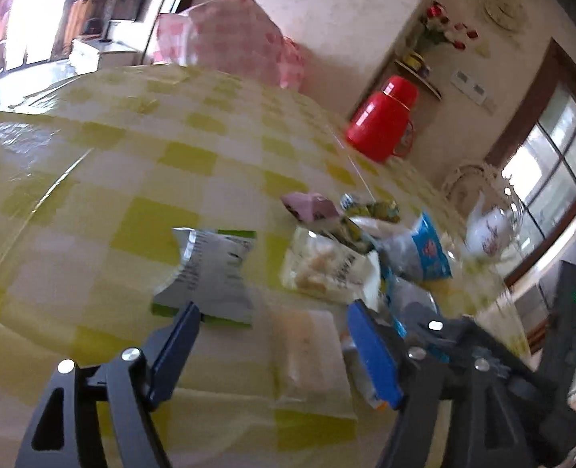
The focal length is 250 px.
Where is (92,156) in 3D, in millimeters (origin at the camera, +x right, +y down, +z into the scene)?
(-182, -76, 170)

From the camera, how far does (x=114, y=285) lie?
115 millimetres

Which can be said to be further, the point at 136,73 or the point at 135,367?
the point at 136,73

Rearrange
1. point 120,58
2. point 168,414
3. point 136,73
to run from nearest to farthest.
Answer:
point 168,414
point 136,73
point 120,58

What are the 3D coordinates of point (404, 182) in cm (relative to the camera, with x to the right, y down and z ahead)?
(31.4, -14.0, 60.4)

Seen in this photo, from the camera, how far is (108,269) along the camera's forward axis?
0.119 m

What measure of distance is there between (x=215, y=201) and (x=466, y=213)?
4.604 feet

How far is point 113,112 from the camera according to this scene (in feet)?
0.765

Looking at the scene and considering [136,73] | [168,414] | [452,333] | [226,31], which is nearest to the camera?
[168,414]

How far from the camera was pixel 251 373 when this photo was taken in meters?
0.122

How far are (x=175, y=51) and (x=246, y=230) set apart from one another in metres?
1.023

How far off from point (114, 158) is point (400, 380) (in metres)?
0.261

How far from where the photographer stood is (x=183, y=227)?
170 mm

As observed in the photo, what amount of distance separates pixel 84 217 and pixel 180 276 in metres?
0.094

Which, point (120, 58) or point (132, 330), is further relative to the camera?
point (120, 58)

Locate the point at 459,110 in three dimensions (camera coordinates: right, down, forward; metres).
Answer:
(0.981, -0.706, 1.020)

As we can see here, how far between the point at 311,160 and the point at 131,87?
0.345 meters

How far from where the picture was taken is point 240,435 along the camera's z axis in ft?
0.304

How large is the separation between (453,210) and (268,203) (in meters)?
0.813

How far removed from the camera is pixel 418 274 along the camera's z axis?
23.1cm

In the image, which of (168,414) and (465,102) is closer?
(168,414)

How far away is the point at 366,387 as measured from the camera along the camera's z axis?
13.6 cm

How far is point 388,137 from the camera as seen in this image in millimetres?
558
